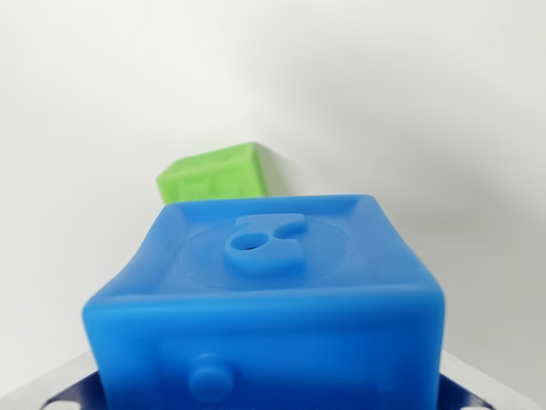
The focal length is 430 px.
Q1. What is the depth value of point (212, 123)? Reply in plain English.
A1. Depth: 28.1 cm.

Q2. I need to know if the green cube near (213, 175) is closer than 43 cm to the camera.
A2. Yes

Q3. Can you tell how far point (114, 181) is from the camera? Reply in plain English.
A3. Roughly 29.2 cm from the viewpoint.

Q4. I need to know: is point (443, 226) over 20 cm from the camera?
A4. Yes

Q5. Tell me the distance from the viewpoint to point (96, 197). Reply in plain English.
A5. About 29.5 cm from the camera.

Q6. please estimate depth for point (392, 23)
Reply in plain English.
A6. About 26.5 cm.

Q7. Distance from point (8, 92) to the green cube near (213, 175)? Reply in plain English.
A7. About 14.8 cm, straight-line.

